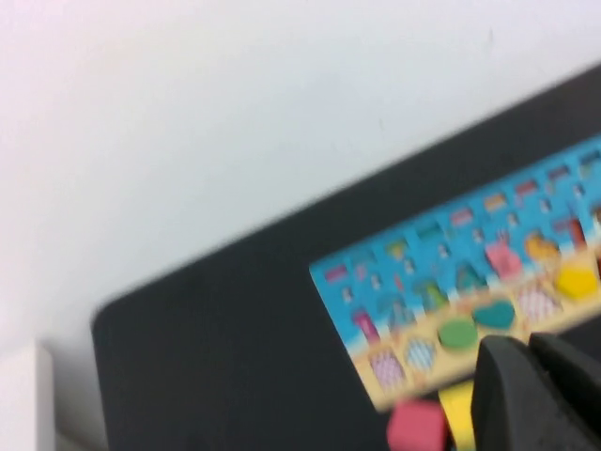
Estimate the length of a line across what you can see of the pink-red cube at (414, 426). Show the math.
True size ≈ 4.6 cm
Endpoints: (388, 426), (446, 426)
Apparent size = 446 - 388 = 58 px
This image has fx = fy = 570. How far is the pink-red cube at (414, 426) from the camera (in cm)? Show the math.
Distance from the camera = focal length × true size / apparent size = 570 × 4.6 / 58 = 45.2 cm
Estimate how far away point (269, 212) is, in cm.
72.0
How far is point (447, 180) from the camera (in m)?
0.689
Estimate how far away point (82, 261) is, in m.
0.662
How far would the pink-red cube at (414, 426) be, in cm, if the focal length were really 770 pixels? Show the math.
Distance from the camera = focal length × true size / apparent size = 770 × 4.6 / 58 = 61.1 cm
